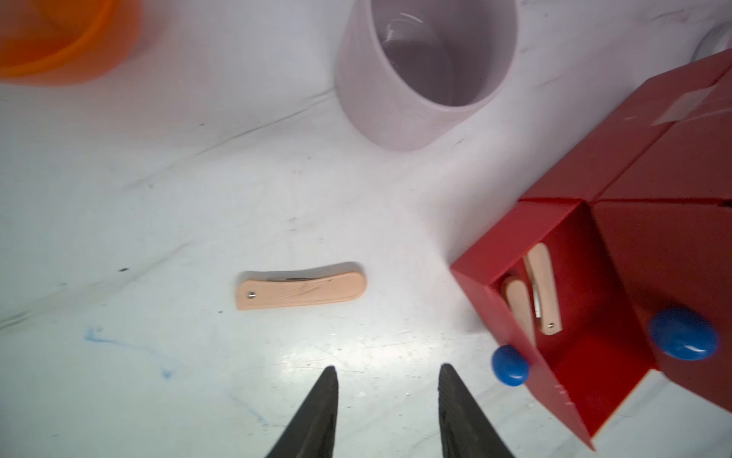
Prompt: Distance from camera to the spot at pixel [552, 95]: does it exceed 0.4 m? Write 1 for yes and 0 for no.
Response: 0

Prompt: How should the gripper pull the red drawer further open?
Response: By its round knob

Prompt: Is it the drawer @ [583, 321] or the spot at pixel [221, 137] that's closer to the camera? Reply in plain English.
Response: It's the spot at pixel [221, 137].

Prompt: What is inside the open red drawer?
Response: Two peach-coloured folding-knife-like objects are inside the open red drawer.

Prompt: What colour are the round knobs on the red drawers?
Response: Blue

